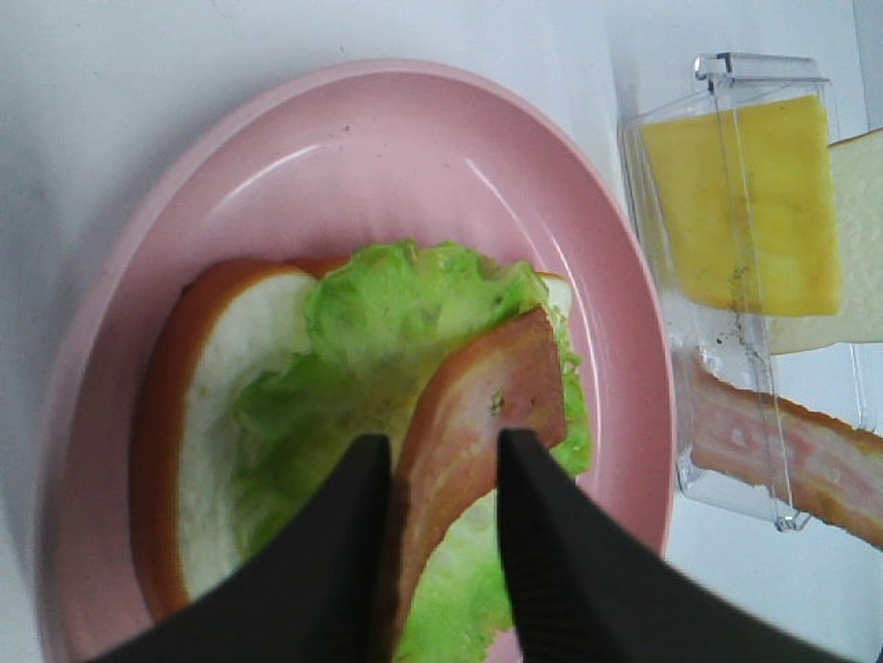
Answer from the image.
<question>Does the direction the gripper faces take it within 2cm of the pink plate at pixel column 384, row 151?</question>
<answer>No</answer>
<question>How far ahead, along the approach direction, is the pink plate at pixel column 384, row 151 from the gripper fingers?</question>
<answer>Still 94mm.</answer>
